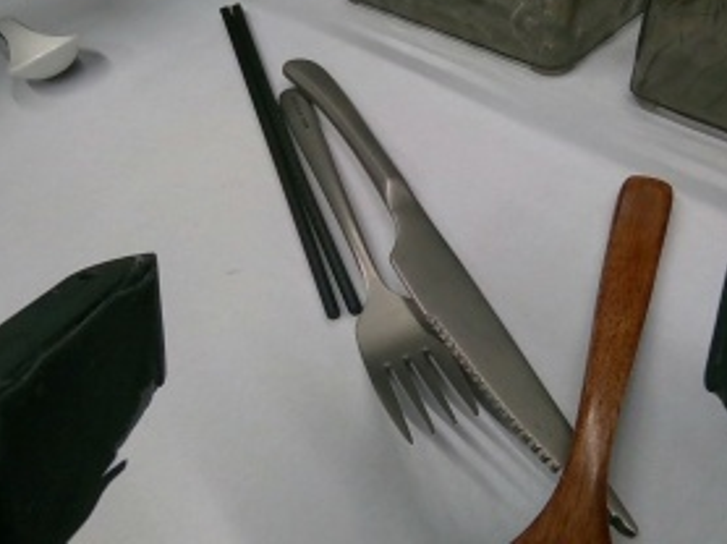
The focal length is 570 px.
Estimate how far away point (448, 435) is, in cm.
14.9
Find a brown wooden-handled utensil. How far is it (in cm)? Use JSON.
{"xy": [571, 500], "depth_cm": 12.4}
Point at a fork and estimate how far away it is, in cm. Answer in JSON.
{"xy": [406, 354], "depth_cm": 16.3}
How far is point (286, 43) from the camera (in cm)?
30.5
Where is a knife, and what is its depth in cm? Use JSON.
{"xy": [466, 325], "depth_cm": 16.4}
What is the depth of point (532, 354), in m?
0.16
